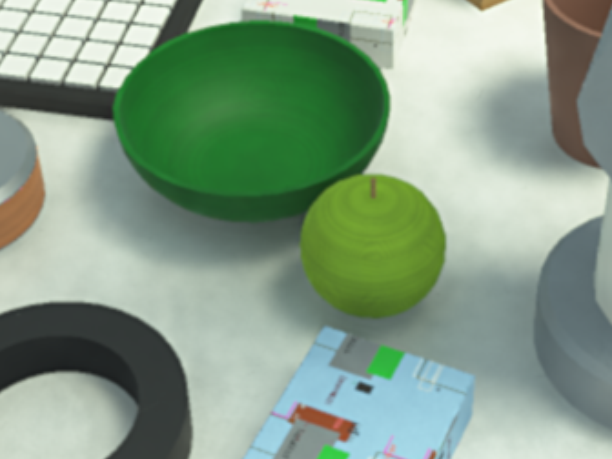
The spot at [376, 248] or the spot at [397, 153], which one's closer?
The spot at [376, 248]

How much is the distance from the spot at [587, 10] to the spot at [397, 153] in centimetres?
~12.2cm

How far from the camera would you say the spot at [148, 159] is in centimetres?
~70.6cm

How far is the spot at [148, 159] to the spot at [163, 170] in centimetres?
~0.9cm

